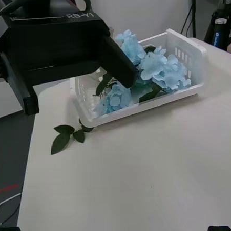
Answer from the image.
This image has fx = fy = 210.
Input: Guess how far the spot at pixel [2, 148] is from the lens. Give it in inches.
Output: Somewhere near 80.5 in.
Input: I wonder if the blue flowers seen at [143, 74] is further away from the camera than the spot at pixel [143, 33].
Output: Nope
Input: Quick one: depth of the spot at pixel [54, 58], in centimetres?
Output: Looks like 20.9 cm.
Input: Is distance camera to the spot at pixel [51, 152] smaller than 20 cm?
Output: Nope
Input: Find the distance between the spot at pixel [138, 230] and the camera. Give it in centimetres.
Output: 33.8 cm from the camera.
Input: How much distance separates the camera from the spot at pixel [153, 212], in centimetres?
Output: The camera is 35.6 cm from the spot at pixel [153, 212].
